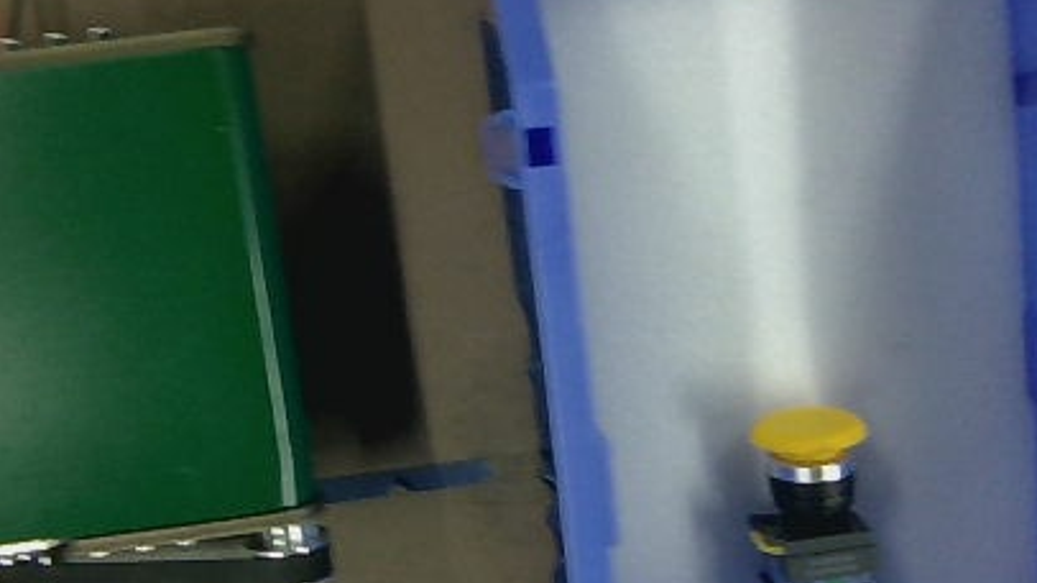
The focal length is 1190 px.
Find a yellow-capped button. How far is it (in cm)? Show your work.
Position in the image: (795, 435)
Endpoints: (752, 437), (867, 437)
Size in the image = 867 - 752 = 115 px
True size ~ 3.8 cm
Depth = focal length * true size / size in the image = 1190 * 3.8 / 115 = 39.3 cm
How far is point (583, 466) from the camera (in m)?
0.318
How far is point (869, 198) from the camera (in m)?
0.421
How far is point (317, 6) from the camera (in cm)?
43.7
